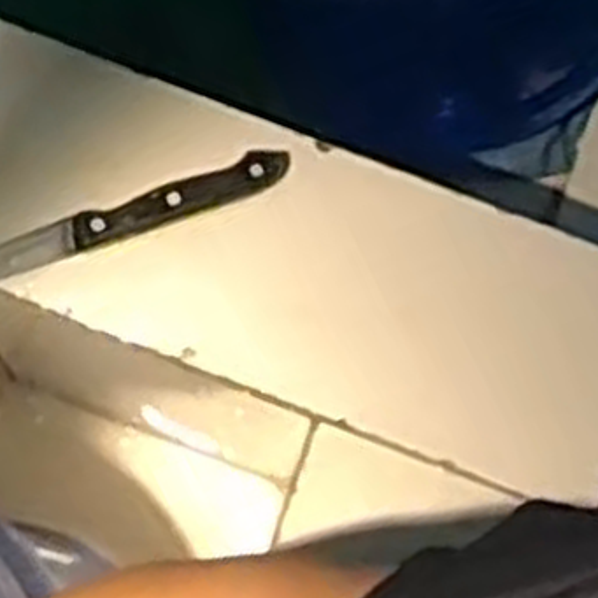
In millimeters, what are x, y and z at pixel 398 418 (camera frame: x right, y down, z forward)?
(49, 58, 703)

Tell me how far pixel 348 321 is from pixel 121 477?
1.325 feet

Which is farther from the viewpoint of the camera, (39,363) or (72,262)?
(39,363)

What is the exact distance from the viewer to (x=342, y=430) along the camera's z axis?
0.701 meters

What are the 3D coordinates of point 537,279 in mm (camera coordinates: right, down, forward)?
(121, -10, 718)

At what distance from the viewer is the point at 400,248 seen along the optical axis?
0.718 meters

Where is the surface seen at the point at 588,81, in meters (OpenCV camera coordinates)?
(0.184, -0.138, 0.885)

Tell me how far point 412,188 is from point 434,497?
6.13 inches

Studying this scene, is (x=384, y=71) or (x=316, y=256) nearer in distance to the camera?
(x=316, y=256)

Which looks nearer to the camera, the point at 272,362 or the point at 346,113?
the point at 272,362

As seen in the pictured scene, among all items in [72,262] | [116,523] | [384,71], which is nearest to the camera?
[72,262]

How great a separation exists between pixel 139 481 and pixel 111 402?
0.062 metres

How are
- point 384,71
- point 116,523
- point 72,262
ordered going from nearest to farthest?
point 72,262
point 384,71
point 116,523

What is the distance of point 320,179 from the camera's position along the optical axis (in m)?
0.720

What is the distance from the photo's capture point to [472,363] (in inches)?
28.00

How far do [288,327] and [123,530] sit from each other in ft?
1.332

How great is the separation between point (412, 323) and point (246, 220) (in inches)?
3.91

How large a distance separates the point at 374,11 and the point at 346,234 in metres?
0.217

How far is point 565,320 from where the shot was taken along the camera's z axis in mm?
716

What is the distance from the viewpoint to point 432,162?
2.985 ft

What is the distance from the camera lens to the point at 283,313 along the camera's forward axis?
2.316ft

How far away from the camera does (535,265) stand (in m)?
0.718

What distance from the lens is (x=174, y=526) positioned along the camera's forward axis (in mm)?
1057
